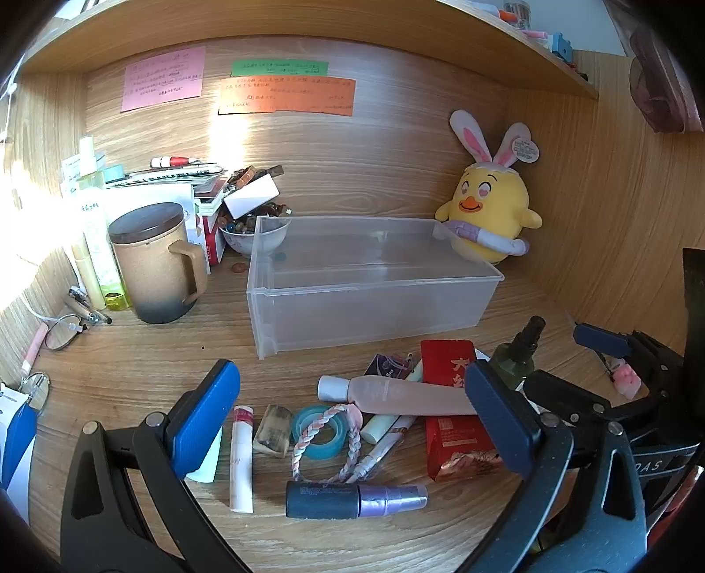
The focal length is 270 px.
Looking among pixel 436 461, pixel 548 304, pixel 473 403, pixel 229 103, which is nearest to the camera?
pixel 473 403

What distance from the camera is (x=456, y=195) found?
1.443 feet

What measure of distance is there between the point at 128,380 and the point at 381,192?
463 mm

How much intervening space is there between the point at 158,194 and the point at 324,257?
0.766 ft

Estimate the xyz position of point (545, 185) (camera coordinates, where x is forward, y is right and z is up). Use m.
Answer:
(0.362, 0.337, 0.175)

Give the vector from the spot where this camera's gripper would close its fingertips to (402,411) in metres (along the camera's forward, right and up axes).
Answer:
(0.051, 0.037, -0.058)

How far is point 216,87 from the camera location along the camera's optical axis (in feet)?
0.932

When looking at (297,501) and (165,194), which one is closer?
(297,501)

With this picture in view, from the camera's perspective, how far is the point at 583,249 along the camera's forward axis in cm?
30.9

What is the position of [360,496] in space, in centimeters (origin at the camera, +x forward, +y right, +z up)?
(12.5, 0.4, -12.4)

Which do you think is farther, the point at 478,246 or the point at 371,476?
the point at 478,246

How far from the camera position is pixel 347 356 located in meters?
0.253

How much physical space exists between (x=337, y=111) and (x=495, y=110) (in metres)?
0.321

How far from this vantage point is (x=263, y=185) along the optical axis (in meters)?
0.334

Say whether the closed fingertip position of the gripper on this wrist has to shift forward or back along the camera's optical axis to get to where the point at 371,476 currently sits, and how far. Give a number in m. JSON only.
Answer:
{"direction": "forward", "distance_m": 0.021}

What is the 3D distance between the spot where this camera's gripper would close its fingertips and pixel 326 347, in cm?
13.4

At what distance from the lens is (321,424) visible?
16.6cm

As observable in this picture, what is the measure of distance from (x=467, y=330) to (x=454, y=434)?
16.0 centimetres

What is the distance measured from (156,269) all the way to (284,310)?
13.9 centimetres

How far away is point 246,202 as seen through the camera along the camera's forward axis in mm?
334

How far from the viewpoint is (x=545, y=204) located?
371 mm

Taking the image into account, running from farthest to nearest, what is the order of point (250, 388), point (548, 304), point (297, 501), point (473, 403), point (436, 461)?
1. point (548, 304)
2. point (250, 388)
3. point (436, 461)
4. point (297, 501)
5. point (473, 403)

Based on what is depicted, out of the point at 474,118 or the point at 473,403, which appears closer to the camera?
the point at 473,403

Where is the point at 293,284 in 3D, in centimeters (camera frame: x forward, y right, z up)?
(33.6, -7.4, 0.2)

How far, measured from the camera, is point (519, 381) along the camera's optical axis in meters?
0.181

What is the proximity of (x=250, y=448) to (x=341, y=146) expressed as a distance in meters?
0.419

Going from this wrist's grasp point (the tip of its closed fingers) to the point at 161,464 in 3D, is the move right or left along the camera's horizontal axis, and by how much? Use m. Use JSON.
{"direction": "left", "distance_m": 0.049}
